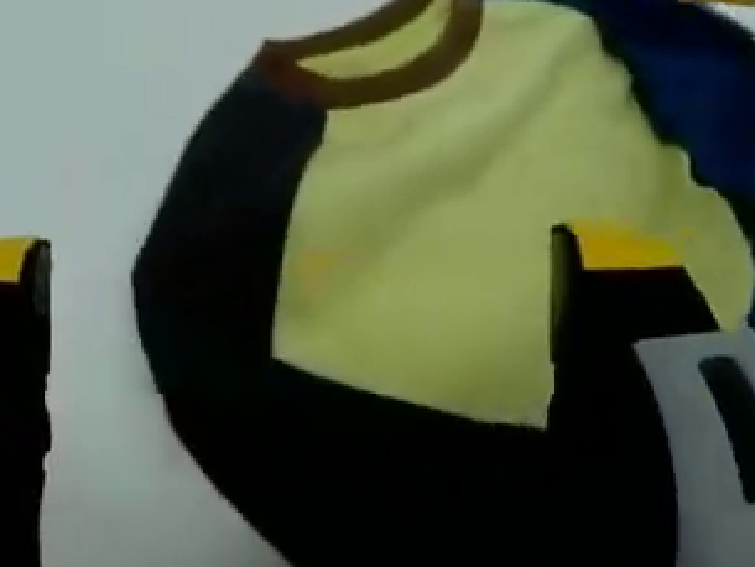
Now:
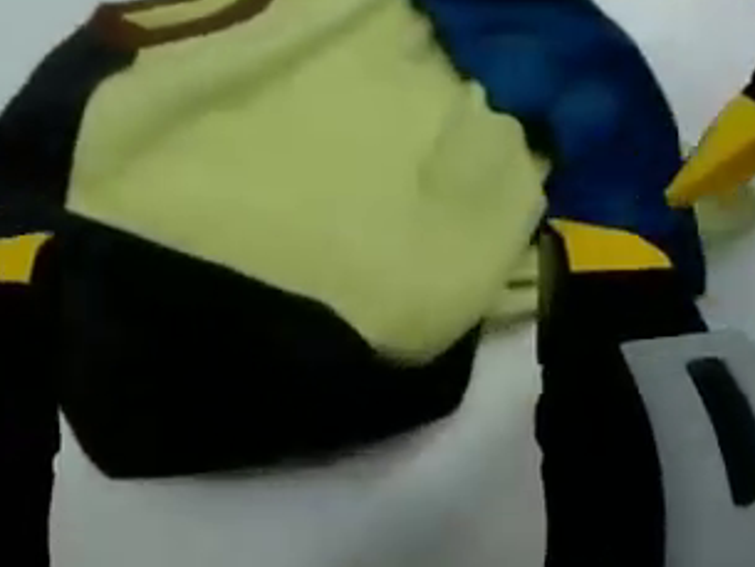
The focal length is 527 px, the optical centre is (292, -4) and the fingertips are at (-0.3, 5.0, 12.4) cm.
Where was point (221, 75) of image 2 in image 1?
[449, 148]
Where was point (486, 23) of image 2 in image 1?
[680, 75]
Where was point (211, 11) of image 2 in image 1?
[407, 58]
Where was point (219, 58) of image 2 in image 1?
[445, 124]
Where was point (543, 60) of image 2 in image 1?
[733, 120]
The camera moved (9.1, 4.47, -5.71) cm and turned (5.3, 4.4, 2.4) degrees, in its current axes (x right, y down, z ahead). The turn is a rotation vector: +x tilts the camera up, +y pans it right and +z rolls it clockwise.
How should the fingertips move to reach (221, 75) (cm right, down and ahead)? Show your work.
In image 1: (449, 148)
Lens distortion: small
With the camera's turn undone = (449, 148) rotated by (-5.3, -4.4, -2.4) degrees = (417, 193)
Parallax in x = 417 - 221 = 196 px
Pixels from centre = 417 - 292 = 125 px
Depth = (focal length * move right - pixels from centre * move ahead) / parallax = (527 * 9.1 - 125 * (-5.71)) / 196 = (4795.7 - (-713.75)) / 196 = 5509.45 / 196 = 28.1 cm
Right of the camera = (x - centre x) * depth / focal length = (221 - 292) * 28.1 / 527 = -3.8 cm
Down from the camera = (y - centre y) * depth / focal length = (75 - (-4)) * 28.1 / 527 = 4.2 cm
From the fingertips = (right, down, depth) - fingertips = (-3.8, 4.2, 28.1) - (-0.3, 5.0, 12.4) = (-3.5, -0.8, 15.7) cm
Between the fingers? no
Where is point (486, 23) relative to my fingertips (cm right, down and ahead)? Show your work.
In image 1: (680, 75)
Lens distortion: too large to triangulate
Estimated depth: about 31.4 cm
Right of the camera: about 12.1 cm
Down from the camera: about 1.7 cm
From the fingertips = (right, down, depth) - fingertips = (12.1, 1.7, 31.4) - (-0.3, 5.0, 12.4) = (12.4, -3.3, 19.0) cm
Between the fingers? no
